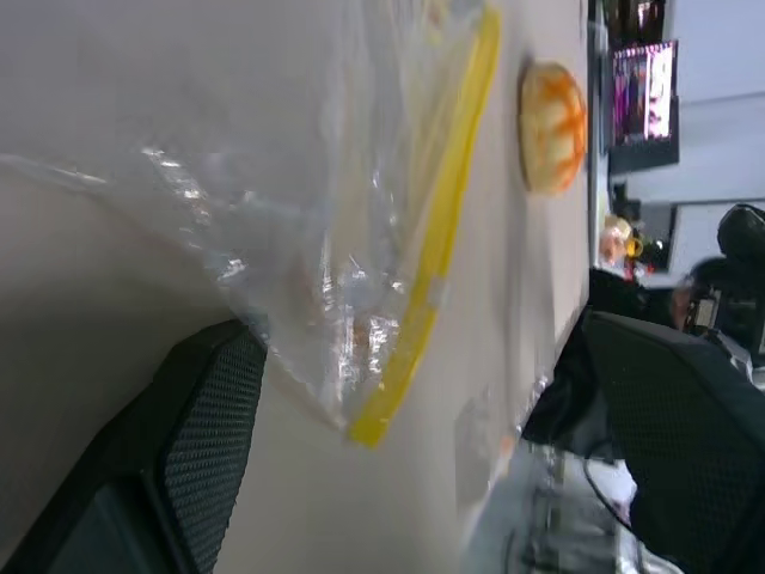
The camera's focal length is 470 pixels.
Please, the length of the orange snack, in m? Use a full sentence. Judging from the image, the orange snack is about 0.086 m long.
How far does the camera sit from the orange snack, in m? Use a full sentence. The distance between the lens and the orange snack is 0.312 m.
